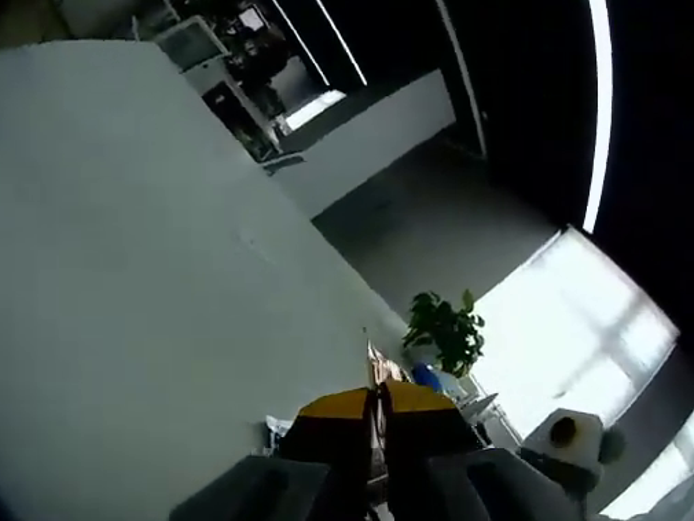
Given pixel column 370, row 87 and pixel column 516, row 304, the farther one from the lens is pixel column 370, row 87.
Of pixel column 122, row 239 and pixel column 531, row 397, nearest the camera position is pixel column 122, row 239.
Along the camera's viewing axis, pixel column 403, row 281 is 9.9 ft out.
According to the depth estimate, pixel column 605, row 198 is 6.3 ft from the camera.
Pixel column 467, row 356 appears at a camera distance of 3.4 ft.
